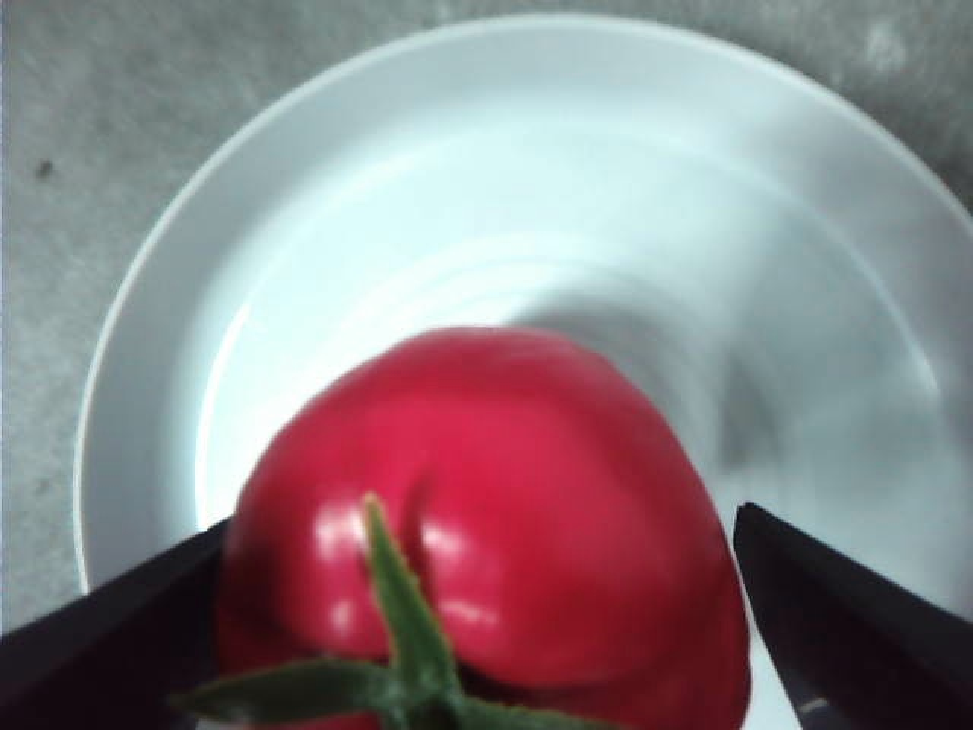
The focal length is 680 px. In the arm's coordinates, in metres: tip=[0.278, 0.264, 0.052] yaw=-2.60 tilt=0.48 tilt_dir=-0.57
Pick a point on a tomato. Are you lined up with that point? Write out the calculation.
Tomato: at (487, 502)
Where the gripper would land: (504, 527)
Offset right in the image ≈ 0.007 m, ignoring height (the point only appears left of the landing spot because of the viewpoint)
Offset up in the image ≈ 0.012 m
Image right, in the arm's axes = (cos(yaw), sin(yaw)) = (cos(-2.60), sin(-2.60)) = (-0.857, -0.516)
Image up, in the arm's axes = (-sin(yaw), cos(yaw)) = (0.516, -0.857)
Move = offset right × image right + offset up × image up = 0.007 × (-0.857, -0.516) + 0.012 × (0.516, -0.857) = (0.000, -0.014) m
Target = tip + move = (0.278, 0.264) + (0.000, -0.014) = (0.278, 0.250) m
Length of the move = √(0.000² + (-0.014)²) = 0.014 m
Lined up (within 0.02 m)? 0.014 < 0.02, so yes
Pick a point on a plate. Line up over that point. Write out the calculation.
Plate: at (151, 380)
Where the gripper would land: (504, 527)
Offset right in the image ≈ -0.082 m
Offset up in the image ≈ 0.026 m
Image right, in the arm's axes = (cos(yaw), sin(yaw)) = (cos(-2.60), sin(-2.60)) = (-0.857, -0.516)
Image up, in the arm's axes = (-sin(yaw), cos(yaw)) = (0.516, -0.857)
Move = offset right × image right + offset up × image up = -0.082 × (-0.857, -0.516) + 0.026 × (0.516, -0.857) = (0.084, 0.020) m
Target = tip + move = (0.278, 0.264) + (0.084, 0.020) = (0.362, 0.284) m
Length of the move = √(0.084² + 0.020²) = 0.086 m
Already lined up (within 0.02 m)? 0.086 ≥ 0.02, so no
